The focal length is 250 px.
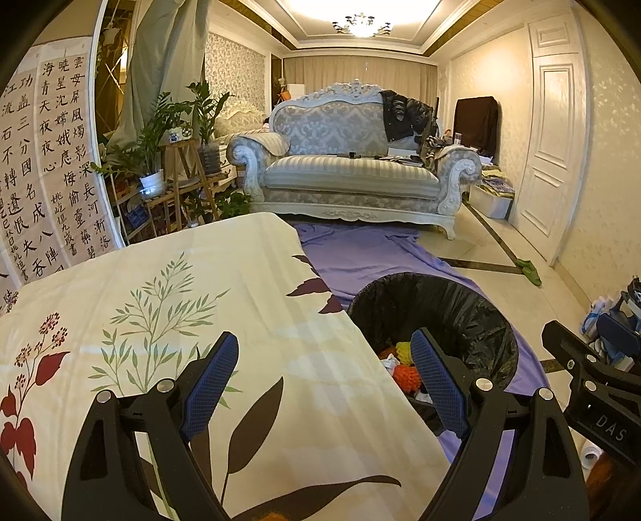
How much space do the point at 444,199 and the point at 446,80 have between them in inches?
167.58

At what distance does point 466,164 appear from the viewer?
1.43 metres

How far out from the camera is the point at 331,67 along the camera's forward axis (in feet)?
14.13

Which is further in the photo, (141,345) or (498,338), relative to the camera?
(498,338)

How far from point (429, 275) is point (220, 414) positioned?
40.4 centimetres

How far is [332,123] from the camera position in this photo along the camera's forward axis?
1957mm

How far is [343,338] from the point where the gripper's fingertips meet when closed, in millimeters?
101

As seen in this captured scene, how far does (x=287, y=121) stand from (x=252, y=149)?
70.5 centimetres

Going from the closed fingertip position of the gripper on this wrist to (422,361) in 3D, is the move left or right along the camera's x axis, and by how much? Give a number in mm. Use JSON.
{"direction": "right", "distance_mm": 44}

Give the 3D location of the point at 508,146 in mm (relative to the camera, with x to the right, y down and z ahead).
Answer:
(2202, -1471, 2044)

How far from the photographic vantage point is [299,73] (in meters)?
4.46

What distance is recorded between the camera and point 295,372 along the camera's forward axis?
0.645 feet

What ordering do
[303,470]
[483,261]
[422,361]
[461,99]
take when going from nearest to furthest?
[422,361] → [303,470] → [483,261] → [461,99]

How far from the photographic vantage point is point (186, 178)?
1.34m

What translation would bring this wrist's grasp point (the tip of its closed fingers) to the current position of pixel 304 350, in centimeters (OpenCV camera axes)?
(-1.8, 3.9, 8.4)

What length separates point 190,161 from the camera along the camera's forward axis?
129.5 cm

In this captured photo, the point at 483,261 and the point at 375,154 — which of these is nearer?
the point at 483,261

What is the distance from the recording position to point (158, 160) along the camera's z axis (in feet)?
3.68

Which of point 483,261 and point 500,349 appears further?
point 483,261

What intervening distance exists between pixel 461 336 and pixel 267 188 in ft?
5.54

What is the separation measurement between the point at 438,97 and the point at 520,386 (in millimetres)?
2435

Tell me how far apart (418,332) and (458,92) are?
499.8 centimetres

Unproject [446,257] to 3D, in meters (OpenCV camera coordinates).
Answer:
(0.824, -0.082, 1.518)

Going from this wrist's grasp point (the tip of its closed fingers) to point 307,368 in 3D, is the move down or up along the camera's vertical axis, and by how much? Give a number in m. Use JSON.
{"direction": "down", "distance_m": 0.051}

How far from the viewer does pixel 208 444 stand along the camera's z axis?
136 millimetres

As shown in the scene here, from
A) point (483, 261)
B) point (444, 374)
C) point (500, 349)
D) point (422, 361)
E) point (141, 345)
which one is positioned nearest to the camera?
point (444, 374)

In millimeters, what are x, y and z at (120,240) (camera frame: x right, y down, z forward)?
(-1083, -154, 969)
